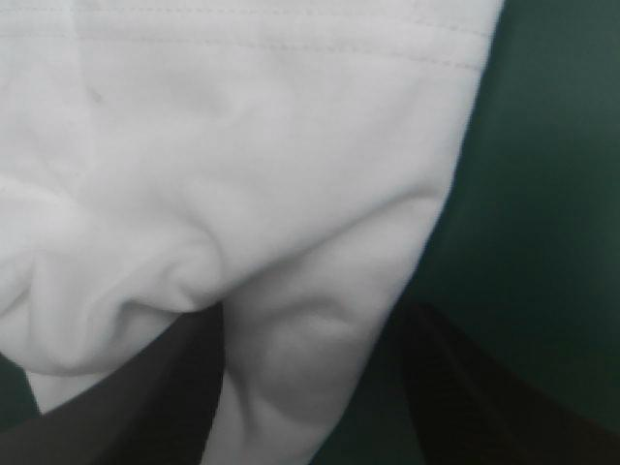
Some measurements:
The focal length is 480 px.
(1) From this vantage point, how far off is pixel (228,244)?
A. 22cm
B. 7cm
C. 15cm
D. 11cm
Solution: D.
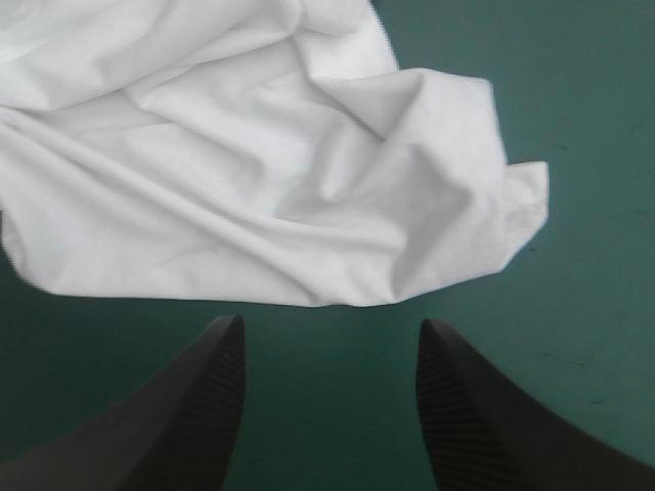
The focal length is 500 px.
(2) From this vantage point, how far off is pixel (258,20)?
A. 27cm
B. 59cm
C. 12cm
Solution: A.
